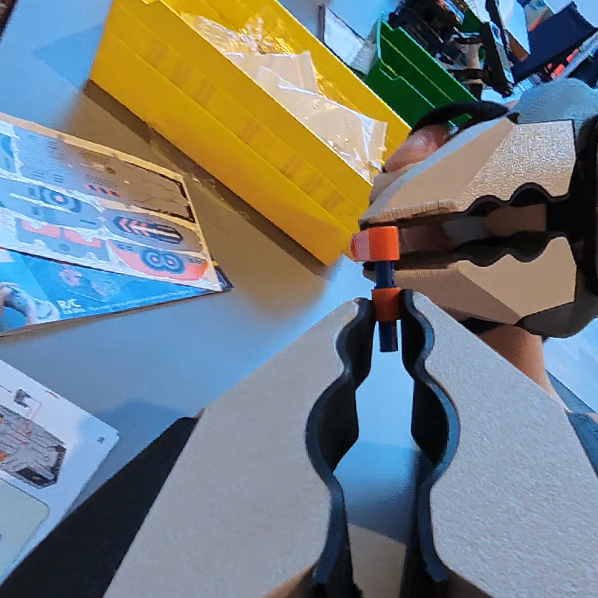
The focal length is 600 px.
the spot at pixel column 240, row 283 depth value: 51.8 cm
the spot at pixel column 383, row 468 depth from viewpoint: 47.3 cm
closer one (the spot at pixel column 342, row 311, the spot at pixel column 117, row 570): The spot at pixel column 117, row 570
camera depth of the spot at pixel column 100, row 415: 36.5 cm
